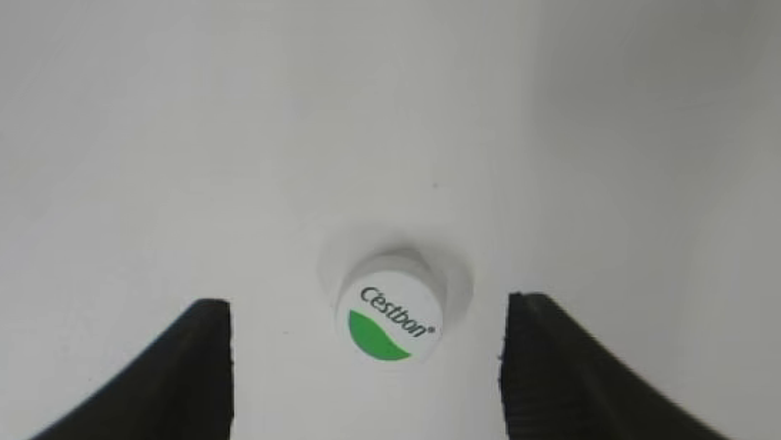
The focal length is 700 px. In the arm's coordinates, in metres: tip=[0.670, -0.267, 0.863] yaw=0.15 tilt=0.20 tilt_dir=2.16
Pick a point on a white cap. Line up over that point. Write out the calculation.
White cap: pixel (391, 299)
Where the gripper would land: (390, 213)
Offset right in the picture ≈ 0.001 m
Offset up in the picture ≈ -0.021 m
Picture right, in the arm's axes = (cos(yaw), sin(yaw)) = (cos(0.15), sin(0.15)) = (0.989, 0.149)
Picture up, in the arm's axes = (-sin(yaw), cos(yaw)) = (-0.149, 0.989)
Move = offset right · picture right + offset up · picture up = 0.001 · (0.989, 0.149) + (-0.021) · (-0.149, 0.989) = (0.004, -0.021) m
New position = tip + move = (0.670, -0.267) + (0.004, -0.021) = (0.674, -0.288) m
Length of the move = √(0.004² + (-0.021)²) = 0.021 m
Lined up to begin with (within 0.02 m)? 0.021 ≥ 0.02, so no
